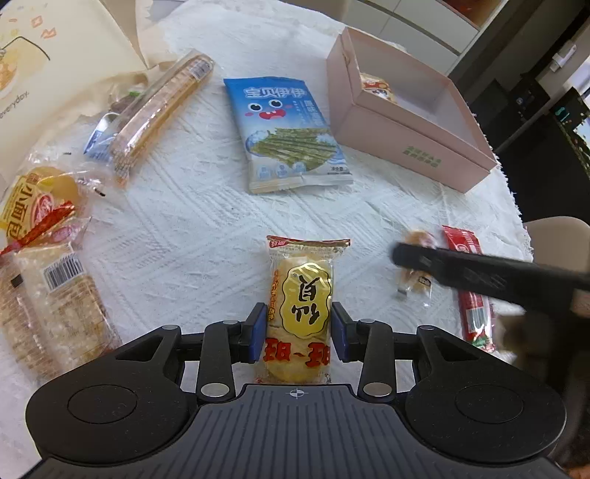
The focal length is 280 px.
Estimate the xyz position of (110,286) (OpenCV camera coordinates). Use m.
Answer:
(-0.115, 0.026, 0.143)

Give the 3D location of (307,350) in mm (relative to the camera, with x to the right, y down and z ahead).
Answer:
(6, 51, 127)

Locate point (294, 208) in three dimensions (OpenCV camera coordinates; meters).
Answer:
(-0.001, -0.028, 0.208)

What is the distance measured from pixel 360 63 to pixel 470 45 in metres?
1.144

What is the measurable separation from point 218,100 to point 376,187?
0.572ft

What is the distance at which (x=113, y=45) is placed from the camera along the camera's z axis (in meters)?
0.171

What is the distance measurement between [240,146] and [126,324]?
162 millimetres

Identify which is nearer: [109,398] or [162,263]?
[109,398]

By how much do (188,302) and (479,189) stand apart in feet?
1.258

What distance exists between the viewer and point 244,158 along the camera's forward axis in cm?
21.3

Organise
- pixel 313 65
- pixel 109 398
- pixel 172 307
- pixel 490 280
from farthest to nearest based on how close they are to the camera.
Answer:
pixel 313 65, pixel 172 307, pixel 490 280, pixel 109 398

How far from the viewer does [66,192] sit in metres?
0.131

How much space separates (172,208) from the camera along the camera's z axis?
0.177 meters

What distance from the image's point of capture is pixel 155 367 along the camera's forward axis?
65mm

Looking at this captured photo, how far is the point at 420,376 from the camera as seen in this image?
7.8cm

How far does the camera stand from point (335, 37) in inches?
15.22

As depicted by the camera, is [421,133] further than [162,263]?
Yes

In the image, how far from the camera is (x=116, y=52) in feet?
0.585

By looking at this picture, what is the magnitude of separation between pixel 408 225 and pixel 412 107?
0.232 m

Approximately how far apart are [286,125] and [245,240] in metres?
0.111

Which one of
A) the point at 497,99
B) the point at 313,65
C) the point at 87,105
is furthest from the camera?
the point at 497,99

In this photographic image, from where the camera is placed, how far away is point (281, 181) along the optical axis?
0.205 metres

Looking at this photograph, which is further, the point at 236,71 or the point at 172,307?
the point at 236,71
